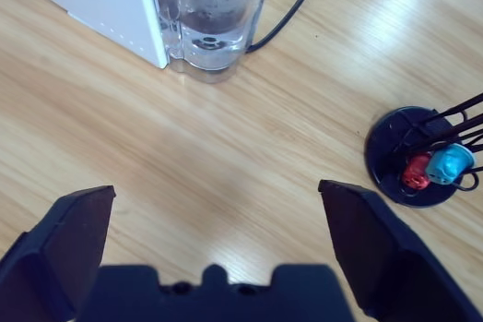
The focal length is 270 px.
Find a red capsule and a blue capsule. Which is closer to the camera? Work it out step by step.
Red capsule: at (416, 172), depth ≈ 25.8 cm
Blue capsule: at (448, 161), depth ≈ 22.3 cm
Comparison: 22.3 < 25.8
Closer: blue capsule
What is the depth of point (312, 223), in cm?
28.8
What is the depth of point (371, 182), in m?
0.295
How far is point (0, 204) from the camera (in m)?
0.277
